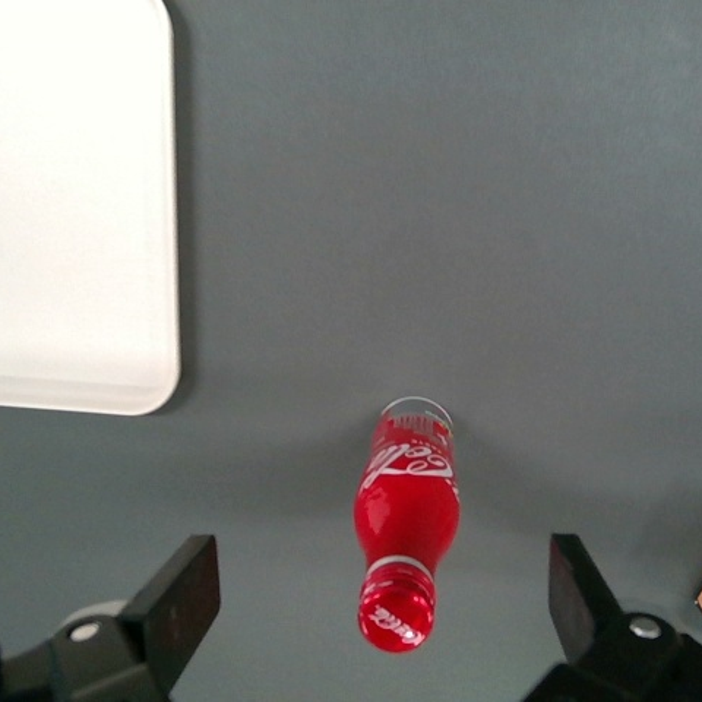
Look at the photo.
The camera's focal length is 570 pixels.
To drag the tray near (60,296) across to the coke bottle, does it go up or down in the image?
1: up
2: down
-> 2
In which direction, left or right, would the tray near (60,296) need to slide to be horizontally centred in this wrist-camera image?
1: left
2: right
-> 2
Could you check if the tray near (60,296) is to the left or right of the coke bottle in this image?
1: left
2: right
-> 1
